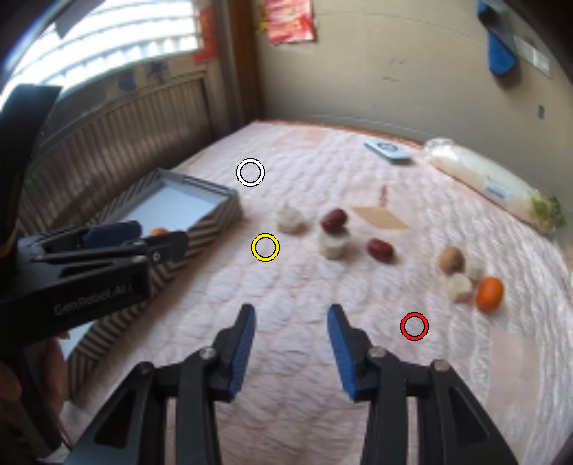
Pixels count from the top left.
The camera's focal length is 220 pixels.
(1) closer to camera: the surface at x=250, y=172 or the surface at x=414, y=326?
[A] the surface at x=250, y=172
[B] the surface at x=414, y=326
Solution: [B] the surface at x=414, y=326
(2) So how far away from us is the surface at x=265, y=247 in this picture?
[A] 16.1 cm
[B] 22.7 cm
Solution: [B] 22.7 cm
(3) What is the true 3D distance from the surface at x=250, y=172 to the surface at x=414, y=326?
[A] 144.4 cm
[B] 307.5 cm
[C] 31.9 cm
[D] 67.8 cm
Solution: [C] 31.9 cm
